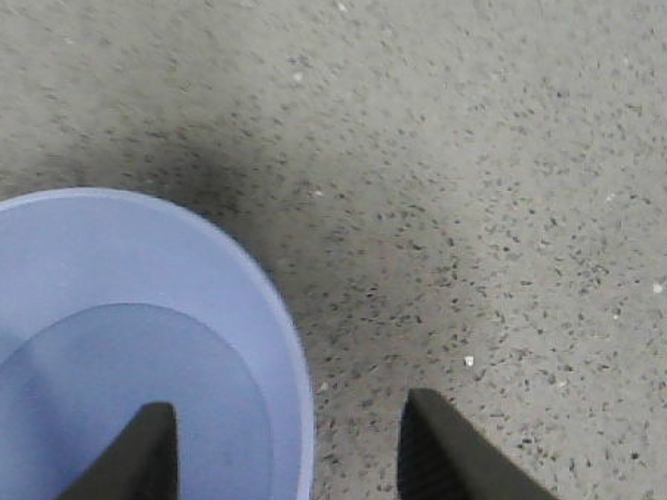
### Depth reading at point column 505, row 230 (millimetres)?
277 millimetres.

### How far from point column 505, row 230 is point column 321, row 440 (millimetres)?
104 millimetres.

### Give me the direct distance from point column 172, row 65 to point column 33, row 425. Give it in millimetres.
166 millimetres.

